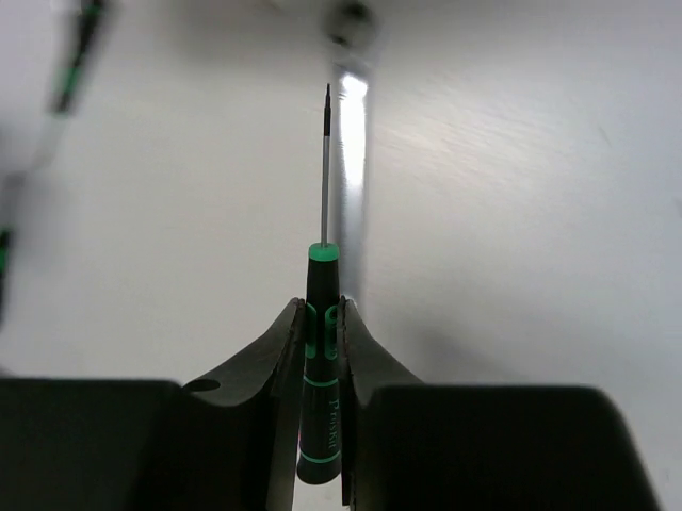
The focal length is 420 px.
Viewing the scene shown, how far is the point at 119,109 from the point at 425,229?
24.6cm

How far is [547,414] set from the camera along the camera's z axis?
3.3 centimetres

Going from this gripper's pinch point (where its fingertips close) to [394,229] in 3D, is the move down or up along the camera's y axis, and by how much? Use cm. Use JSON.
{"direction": "up", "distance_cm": 3.6}

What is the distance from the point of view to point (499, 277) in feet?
0.774

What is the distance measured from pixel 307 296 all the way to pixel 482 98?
16.0 cm

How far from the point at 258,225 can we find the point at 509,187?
0.159 metres

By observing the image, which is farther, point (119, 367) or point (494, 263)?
point (119, 367)

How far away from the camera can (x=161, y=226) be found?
1.016ft

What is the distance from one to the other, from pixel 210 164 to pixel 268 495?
0.255 meters

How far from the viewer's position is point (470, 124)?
233 mm

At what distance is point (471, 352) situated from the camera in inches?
9.64

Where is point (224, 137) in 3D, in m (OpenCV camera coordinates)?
(-0.080, -0.085, 0.285)

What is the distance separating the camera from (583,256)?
0.221 metres

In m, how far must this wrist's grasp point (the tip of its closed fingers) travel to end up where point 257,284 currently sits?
0.148

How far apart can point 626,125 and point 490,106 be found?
67mm

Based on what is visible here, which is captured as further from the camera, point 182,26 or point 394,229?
point 182,26

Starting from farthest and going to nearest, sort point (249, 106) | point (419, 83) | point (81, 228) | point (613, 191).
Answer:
point (81, 228) → point (249, 106) → point (419, 83) → point (613, 191)

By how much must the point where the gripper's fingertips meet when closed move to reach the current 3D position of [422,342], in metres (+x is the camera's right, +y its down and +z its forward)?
(0.056, 0.032, 0.104)

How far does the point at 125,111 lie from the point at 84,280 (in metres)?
0.141

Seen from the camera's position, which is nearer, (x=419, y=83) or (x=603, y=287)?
(x=603, y=287)

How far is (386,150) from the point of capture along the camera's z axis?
25.0 cm

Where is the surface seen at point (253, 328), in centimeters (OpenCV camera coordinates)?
(-6.2, 4.7, 29.2)

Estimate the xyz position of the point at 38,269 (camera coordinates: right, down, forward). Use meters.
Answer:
(-0.262, 0.007, 0.357)

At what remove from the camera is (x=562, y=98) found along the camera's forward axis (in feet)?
0.712

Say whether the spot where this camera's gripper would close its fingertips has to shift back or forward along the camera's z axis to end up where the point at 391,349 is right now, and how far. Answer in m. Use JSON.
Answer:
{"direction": "forward", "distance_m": 0.111}

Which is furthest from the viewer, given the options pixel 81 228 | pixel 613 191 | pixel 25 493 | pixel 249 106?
pixel 81 228

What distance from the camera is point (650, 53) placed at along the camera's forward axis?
0.203 m
